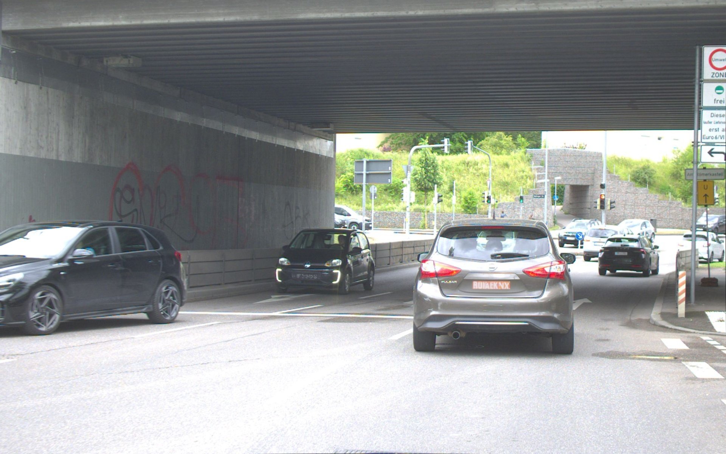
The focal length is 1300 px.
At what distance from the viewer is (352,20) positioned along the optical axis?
22.4 meters

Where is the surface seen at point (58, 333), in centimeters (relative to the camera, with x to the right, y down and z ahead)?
(-381, 138, 1631)

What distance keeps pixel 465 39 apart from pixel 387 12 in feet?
7.85

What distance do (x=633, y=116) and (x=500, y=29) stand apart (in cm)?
1667

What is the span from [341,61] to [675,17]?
318 inches

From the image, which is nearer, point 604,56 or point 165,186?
point 604,56

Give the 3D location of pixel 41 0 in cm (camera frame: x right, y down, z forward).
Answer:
(-583, -402, 2362)

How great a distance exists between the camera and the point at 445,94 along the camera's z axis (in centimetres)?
3336

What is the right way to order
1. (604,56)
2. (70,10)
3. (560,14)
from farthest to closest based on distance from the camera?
(604,56)
(70,10)
(560,14)

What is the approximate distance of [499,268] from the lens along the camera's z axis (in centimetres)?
1345

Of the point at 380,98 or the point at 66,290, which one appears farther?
the point at 380,98

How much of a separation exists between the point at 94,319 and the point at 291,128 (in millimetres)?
24441

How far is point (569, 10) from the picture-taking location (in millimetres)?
21484

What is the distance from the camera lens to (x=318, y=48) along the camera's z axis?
25813 mm

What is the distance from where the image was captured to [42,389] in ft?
36.2

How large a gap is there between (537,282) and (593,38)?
1172 centimetres

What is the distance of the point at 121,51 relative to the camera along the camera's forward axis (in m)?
26.4

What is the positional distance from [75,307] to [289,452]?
345 inches

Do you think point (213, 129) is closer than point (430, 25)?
No

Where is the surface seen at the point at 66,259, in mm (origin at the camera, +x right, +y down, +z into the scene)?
(-3795, 474, 16717)

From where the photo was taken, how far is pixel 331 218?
148 ft

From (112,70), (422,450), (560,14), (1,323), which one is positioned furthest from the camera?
(112,70)

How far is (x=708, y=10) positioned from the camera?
2101 centimetres
